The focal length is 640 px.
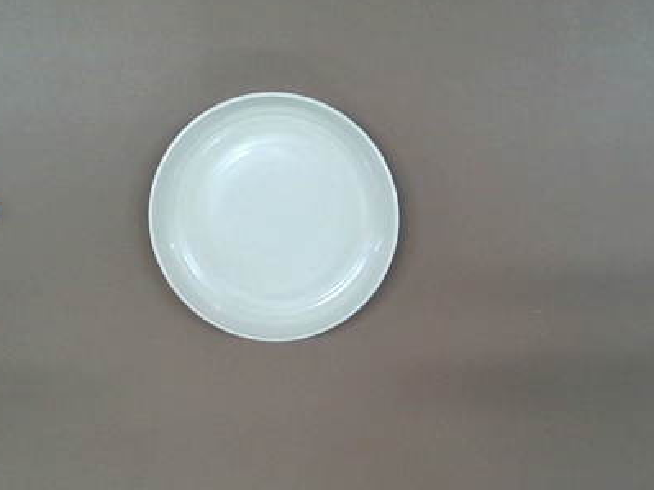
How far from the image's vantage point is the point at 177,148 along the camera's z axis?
498mm

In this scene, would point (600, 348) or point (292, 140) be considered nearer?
point (292, 140)

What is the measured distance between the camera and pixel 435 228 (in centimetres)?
53.2

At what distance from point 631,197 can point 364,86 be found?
23.9 cm

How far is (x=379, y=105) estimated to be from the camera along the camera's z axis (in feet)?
1.69

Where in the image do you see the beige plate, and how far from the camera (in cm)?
(276, 217), 52.6 cm

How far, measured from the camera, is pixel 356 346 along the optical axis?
547 millimetres

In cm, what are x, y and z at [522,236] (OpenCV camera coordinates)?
(16.3, -0.6, 53.3)

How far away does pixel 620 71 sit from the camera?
0.51 meters

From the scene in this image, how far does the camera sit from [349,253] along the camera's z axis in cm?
52.9

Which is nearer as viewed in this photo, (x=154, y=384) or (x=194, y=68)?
(x=194, y=68)

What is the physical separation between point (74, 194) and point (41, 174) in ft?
0.10

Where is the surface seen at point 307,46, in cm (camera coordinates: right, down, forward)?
(-1.5, -15.4, 50.8)

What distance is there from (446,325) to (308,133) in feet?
0.65

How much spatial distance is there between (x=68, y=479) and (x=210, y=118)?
35.3cm

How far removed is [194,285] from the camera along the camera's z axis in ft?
1.72

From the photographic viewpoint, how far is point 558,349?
0.55 metres
